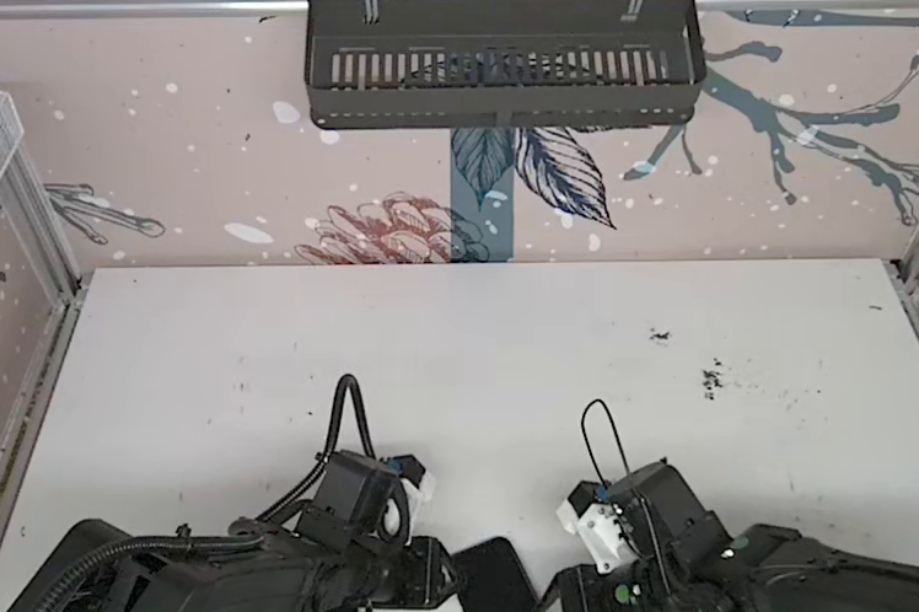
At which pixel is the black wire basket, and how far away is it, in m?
(369, 63), 0.958 m
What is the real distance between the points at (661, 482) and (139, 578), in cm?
41.0
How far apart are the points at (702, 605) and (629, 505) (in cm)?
9.9
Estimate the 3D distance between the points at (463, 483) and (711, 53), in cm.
57.3
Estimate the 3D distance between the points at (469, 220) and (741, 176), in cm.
36.1
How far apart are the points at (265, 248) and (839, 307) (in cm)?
78.7
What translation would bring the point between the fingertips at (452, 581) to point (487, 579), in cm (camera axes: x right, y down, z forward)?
3.6, -0.2, 0.4
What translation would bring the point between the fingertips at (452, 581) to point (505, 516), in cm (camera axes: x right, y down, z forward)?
5.9, -5.9, 5.2
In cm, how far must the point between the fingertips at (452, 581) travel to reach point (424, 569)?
11.0
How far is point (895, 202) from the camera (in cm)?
119.7
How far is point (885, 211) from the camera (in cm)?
120.3
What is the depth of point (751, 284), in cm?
123.5
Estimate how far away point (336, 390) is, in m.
0.812
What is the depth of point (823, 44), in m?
1.016
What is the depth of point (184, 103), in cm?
108.1
